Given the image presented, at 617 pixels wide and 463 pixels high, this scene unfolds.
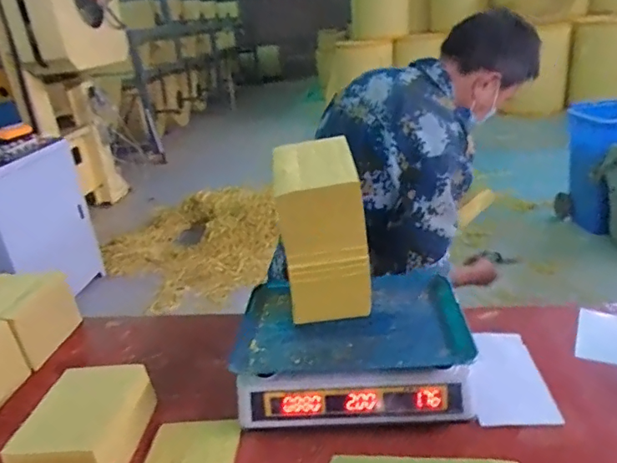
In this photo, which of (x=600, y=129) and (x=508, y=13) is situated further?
(x=600, y=129)

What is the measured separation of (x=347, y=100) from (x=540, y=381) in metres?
0.696

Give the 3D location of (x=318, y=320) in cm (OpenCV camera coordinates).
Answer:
(1.5, 13.2, 74.4)

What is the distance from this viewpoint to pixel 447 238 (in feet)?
3.248

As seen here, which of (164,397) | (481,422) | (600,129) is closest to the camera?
(481,422)

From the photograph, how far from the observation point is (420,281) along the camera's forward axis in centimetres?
84.3

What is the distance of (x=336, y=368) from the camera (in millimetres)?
653

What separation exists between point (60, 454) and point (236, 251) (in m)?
2.345

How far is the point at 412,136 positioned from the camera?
3.203 ft

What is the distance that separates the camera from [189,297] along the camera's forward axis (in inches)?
102.15

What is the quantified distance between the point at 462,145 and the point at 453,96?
0.143 meters

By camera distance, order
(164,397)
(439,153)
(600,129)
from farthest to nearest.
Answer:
(600,129)
(439,153)
(164,397)

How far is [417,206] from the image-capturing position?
983mm

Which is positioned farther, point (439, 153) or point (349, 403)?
point (439, 153)

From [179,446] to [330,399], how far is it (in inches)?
8.37

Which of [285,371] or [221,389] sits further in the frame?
[221,389]

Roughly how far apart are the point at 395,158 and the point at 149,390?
610 millimetres

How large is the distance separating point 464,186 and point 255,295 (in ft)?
1.594

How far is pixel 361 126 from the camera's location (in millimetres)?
1042

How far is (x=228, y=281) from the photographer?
281.6 centimetres

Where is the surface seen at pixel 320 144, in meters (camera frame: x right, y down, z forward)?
(0.019, -0.135, 0.774)

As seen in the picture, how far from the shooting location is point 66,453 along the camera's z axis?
1.968ft

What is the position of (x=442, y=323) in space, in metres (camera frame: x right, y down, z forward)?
(0.193, 0.132, 0.716)
